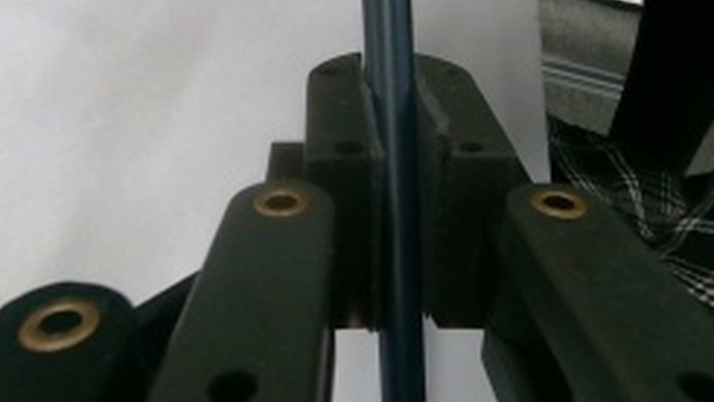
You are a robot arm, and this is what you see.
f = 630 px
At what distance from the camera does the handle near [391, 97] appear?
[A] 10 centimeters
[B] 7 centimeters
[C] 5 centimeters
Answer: A
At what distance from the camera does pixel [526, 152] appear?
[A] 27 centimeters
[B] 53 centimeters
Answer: A
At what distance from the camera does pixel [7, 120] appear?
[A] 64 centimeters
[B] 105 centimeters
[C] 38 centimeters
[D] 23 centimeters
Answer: D
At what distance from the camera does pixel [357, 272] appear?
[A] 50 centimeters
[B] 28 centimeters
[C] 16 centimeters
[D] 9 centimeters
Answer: D
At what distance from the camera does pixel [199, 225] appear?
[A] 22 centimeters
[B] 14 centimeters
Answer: A
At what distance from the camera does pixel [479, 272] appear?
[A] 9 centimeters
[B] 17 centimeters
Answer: A
